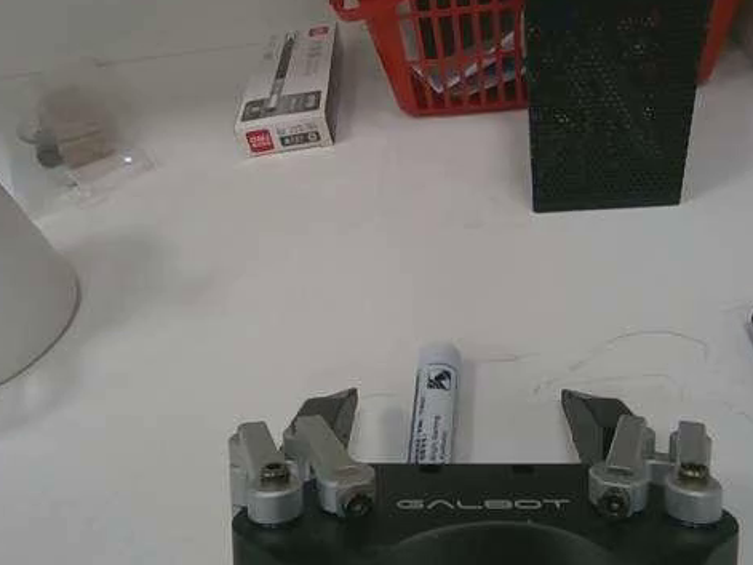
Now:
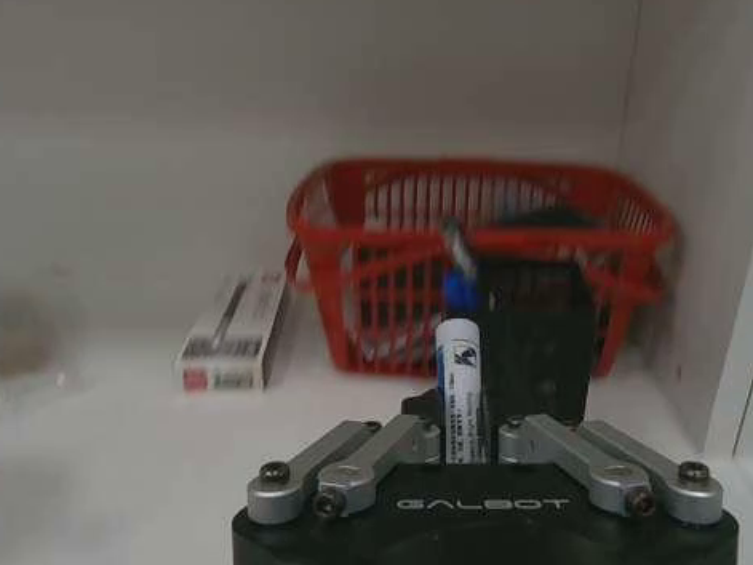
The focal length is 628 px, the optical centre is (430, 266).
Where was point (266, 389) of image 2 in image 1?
[334, 142]
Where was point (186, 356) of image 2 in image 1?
[245, 119]
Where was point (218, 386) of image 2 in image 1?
[284, 145]
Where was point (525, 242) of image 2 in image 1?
out of view
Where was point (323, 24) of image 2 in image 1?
out of view
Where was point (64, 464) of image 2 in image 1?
[152, 235]
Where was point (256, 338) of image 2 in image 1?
[314, 90]
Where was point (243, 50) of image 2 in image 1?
out of view
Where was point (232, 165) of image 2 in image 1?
out of view
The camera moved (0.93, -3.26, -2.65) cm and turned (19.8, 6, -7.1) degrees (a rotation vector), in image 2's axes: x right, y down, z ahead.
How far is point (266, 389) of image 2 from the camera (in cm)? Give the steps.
Same point in image 1: (334, 142)
Lens distortion: small
Corrected for the turn = (334, 142) rotated by (-19.8, -6, 7.1) degrees = (269, 345)
Shift in y = 345 - 389 = -44 px
Pixels from centre = 345 - 266 = 79 px
Depth = (focal length × move down - pixels from centre × move ahead) / shift = (628 × (-3.26) - 79 × (-2.65)) / (-44) = (-2047.28 - (-209.35)) / (-44) = -1837.93 / (-44) = 41.8 cm
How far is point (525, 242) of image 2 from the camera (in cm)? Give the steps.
Same point in image 1: out of view, so can't triangulate
Depth by eye ≈ 36.0 cm
